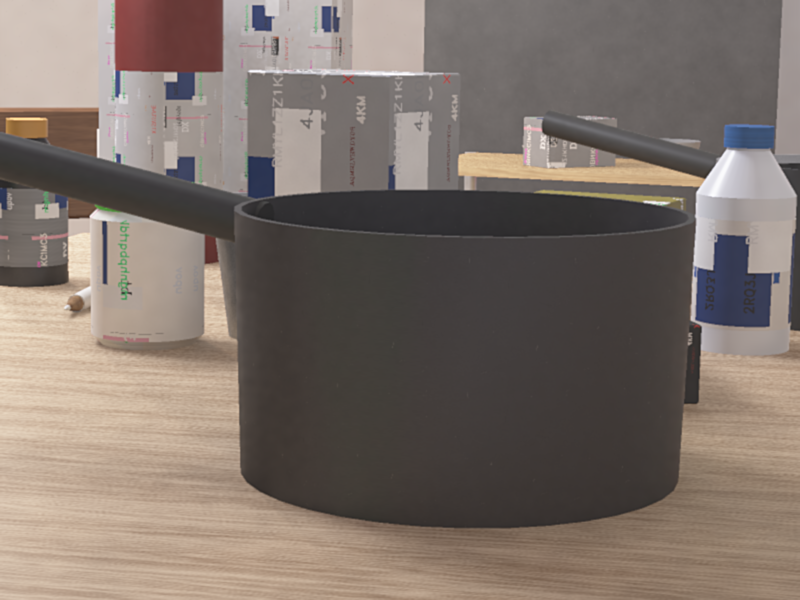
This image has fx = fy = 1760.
Prompt: From the camera's viewpoint, is the bottle at pixel (32, 225) closer in than the pot at pixel (437, 342)? Format: JSON
Response: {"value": false}

Prompt: farther from camera: the jar at pixel (145, 282) than point (512, 184)? Format: JSON
Response: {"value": false}

Prompt: Which object lies further away from the lens, point (763, 345) or point (258, 55)? Format: JSON
Response: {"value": "point (258, 55)"}

Prompt: Quick one: depth of point (6, 256)? Measure in cm. Round it. Format: JSON
Response: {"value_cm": 129}

Prompt: Ranking point (518, 272) and point (181, 319) by distance from the camera, which comes out farther? Format: JSON
Response: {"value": "point (181, 319)"}

Prompt: In this photo, does point (708, 511) lie less than 30 cm from the point the shot was taken from? Format: JSON
Response: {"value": false}

